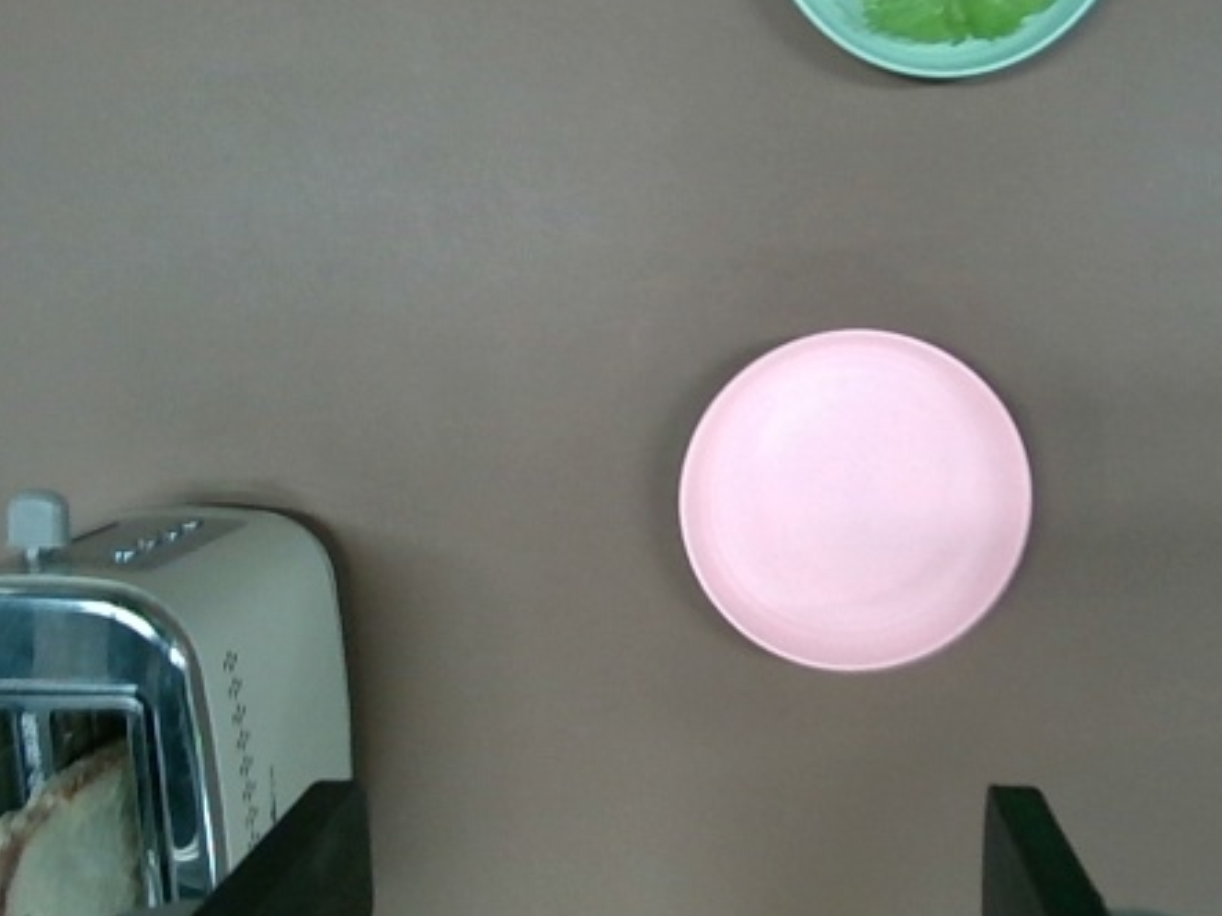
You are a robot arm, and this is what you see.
For the pink plate, the width is 19.9 cm.
The pink plate appears at a camera distance of 62.8 cm.
